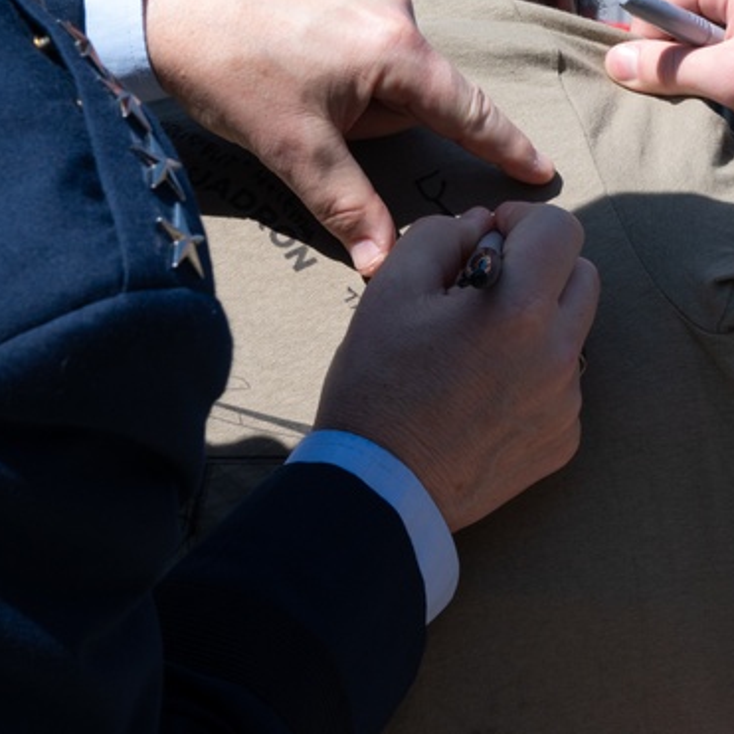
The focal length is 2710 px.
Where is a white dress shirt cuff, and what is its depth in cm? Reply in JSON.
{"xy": [396, 497], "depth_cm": 96.7}
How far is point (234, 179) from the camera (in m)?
1.116
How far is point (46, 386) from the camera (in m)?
0.816
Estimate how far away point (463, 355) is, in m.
0.990
